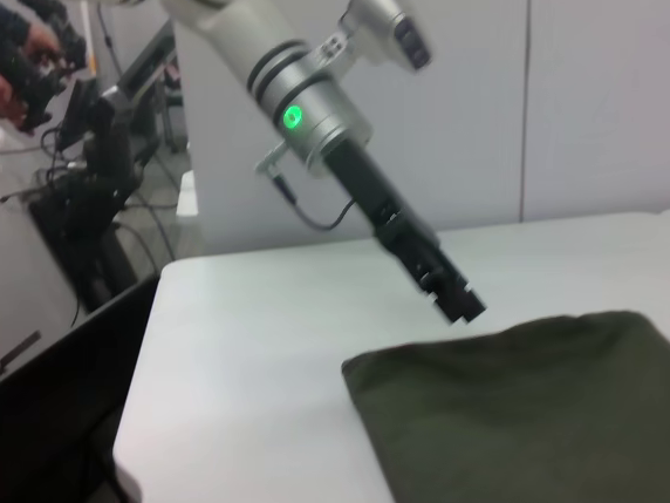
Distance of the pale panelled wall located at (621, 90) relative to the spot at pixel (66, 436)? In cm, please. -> 69.9 centimetres
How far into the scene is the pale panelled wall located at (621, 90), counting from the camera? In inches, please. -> 32.5 inches
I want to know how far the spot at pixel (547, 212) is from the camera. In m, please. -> 0.880 metres
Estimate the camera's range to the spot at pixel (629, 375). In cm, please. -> 49.4 centimetres
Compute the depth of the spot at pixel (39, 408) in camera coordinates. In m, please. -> 0.615 metres
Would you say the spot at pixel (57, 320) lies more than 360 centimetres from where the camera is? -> nope
